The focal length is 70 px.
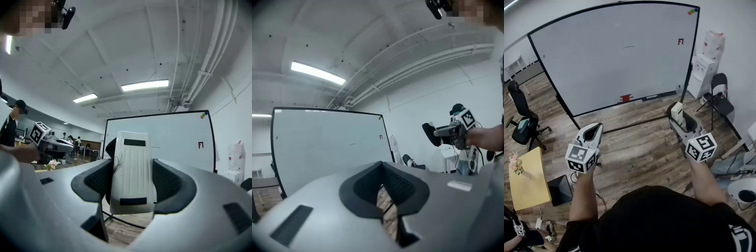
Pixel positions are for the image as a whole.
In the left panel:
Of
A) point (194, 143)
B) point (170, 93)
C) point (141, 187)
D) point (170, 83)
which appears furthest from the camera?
point (170, 83)

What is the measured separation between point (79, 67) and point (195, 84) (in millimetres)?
3773

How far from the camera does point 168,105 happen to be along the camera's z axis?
3041mm

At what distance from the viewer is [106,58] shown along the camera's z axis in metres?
1.845

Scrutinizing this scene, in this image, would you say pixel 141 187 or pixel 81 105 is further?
pixel 81 105

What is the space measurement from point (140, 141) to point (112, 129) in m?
0.893

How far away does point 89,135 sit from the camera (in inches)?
237.89

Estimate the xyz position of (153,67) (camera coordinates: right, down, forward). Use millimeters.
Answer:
(887, -1955, 2001)

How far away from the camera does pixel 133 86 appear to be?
1.840m

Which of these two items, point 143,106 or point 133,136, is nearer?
point 133,136

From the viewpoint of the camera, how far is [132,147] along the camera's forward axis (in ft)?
0.317

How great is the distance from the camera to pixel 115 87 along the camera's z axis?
10.375 feet

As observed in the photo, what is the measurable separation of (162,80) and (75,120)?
17.217ft

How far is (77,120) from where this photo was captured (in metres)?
4.620

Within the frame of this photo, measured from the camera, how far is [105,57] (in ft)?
5.948

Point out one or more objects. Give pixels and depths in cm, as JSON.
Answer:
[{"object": "eraser", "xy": [131, 170], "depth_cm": 8.9}]

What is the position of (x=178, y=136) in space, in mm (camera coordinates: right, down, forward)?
(485, 106, 597)

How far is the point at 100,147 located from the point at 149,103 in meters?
4.690
